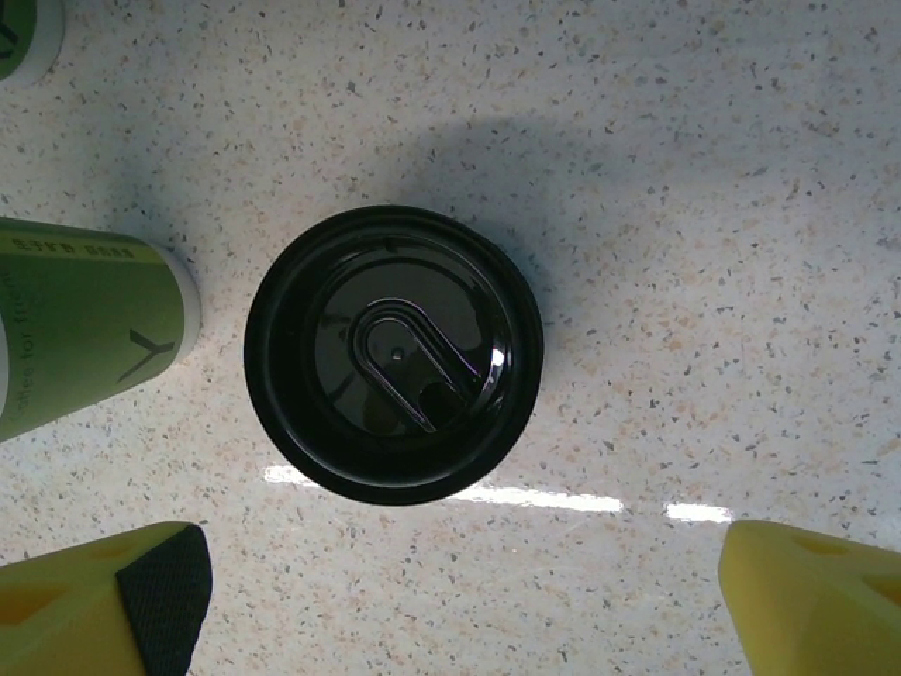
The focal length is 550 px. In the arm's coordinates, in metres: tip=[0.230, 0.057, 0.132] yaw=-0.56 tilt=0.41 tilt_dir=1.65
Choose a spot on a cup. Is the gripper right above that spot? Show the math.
Cup: at (99, 306)
Going straight down, the gripper lands at: (520, 429)
Gap right in the image ≈ -0.152 m
Gap up in the image ≈ 0.035 m
Image right, in the arm's axes = (cos(yaw), sin(yaw)) = (cos(-0.56), sin(-0.56)) = (0.847, -0.531)
Image up, in the arm's axes = (-sin(yaw), cos(yaw)) = (0.531, 0.847)
Move = gap right × image right + gap up × image up = -0.152 × (0.847, -0.531) + 0.035 × (0.531, 0.847) = (-0.110, 0.110) m
New position = tip + move = (0.230, 0.057) + (-0.110, 0.110) = (0.120, 0.167) m
Distance to move = √((-0.110)² + 0.110²) = 0.156 m
Lined up (within 0.02 m)? 0.156 ≥ 0.02, so no
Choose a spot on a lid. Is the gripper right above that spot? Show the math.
Lid: at (396, 345)
Going straight down, the gripper lands at: (520, 429)
Gap right in the image ≈ -0.043 m
Gap up in the image ≈ 0.023 m
Image right, in the arm's axes = (cos(yaw), sin(yaw)) = (cos(-0.56), sin(-0.56)) = (0.847, -0.531)
Image up, in the arm's axes = (-sin(yaw), cos(yaw)) = (0.531, 0.847)
Move = gap right × image right + gap up × image up = -0.043 × (0.847, -0.531) + 0.023 × (0.531, 0.847) = (-0.024, 0.042) m
New position = tip + move = (0.230, 0.057) + (-0.024, 0.042) = (0.206, 0.099) m
Distance to move = √((-0.024)² + 0.042²) = 0.048 m
Lined up (within 0.02 m)? 0.048 ≥ 0.02, so no
